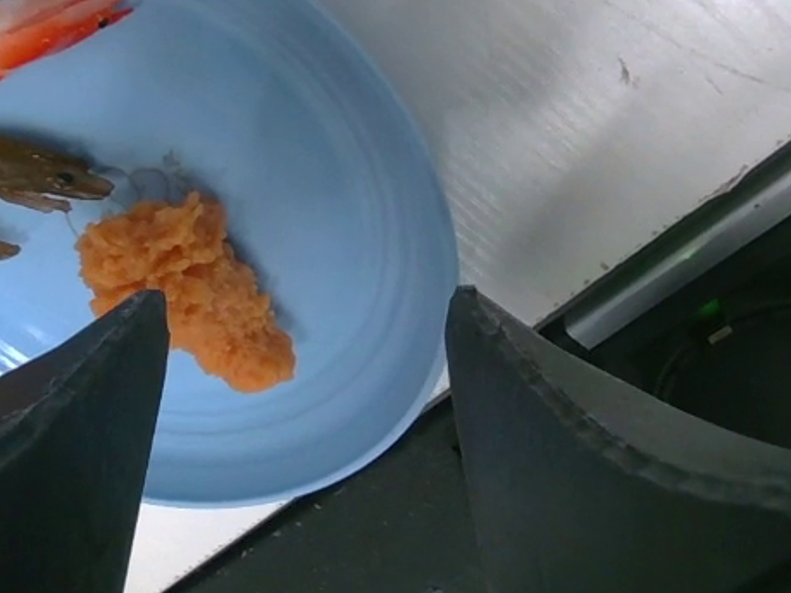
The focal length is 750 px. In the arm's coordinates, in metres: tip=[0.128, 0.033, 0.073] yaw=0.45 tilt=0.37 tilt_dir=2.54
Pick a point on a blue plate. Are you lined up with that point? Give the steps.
Blue plate: pixel (269, 83)
Where the gripper would land: (352, 156)
Gap right in the image ≈ -0.022 m
Gap up in the image ≈ 0.019 m
Image right, in the arm's axes = (cos(yaw), sin(yaw)) = (cos(0.45), sin(0.45)) = (0.900, 0.435)
Image up, in the arm's axes = (-sin(yaw), cos(yaw)) = (-0.435, 0.900)
Move = gap right × image right + gap up × image up = -0.022 × (0.900, 0.435) + 0.019 × (-0.435, 0.900) = (-0.028, 0.008) m
New position = tip + move = (0.128, 0.033) + (-0.028, 0.008) = (0.100, 0.041) m
Distance to move = √((-0.028)² + 0.008²) = 0.029 m
Lined up (within 0.02 m)? 0.029 ≥ 0.02, so no
